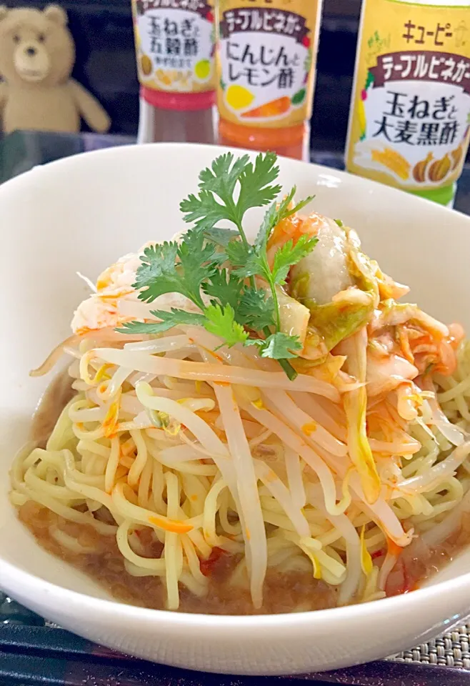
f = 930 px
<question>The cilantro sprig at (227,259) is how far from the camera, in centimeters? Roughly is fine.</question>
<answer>Approx. 35 cm.</answer>
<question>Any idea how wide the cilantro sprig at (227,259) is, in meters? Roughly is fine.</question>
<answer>Approx. 0.07 m.</answer>
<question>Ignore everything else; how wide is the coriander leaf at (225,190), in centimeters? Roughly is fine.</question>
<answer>Approx. 4 cm.</answer>
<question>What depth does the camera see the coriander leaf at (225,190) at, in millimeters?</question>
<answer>Approx. 367 mm.</answer>
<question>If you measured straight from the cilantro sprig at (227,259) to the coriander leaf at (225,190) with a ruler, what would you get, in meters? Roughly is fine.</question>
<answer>Approx. 0.03 m.</answer>
